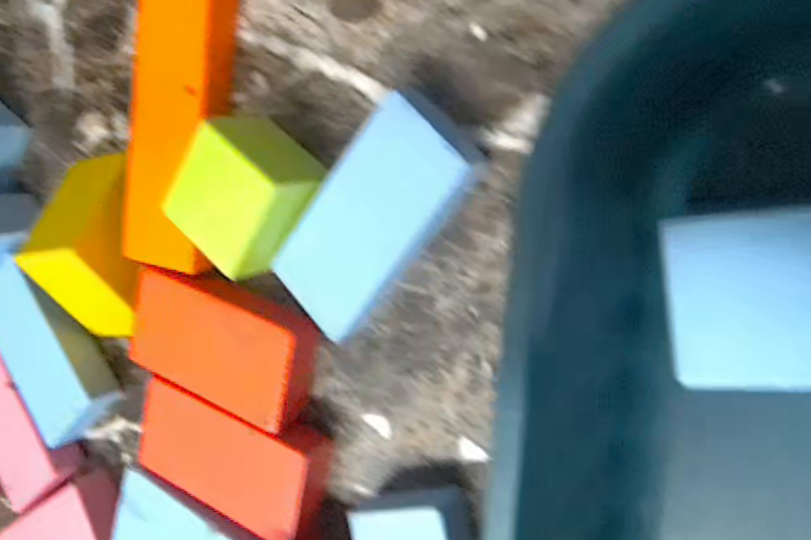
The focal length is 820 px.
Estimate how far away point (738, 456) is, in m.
0.178
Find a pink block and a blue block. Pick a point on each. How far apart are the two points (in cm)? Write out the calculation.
Pink block: pixel (33, 468), depth: about 28.7 cm
Blue block: pixel (405, 170), depth: about 20.6 cm
Difference across the image: about 15.8 cm
Depth difference = 28.7 - 20.6 = 8.1 cm
Distance = sqrt(difference across the image^2 + depth difference^2) = sqrt(15.8^2 + 8.1^2) = 17.8 cm
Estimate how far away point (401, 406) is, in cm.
22.8
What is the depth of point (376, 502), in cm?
22.2
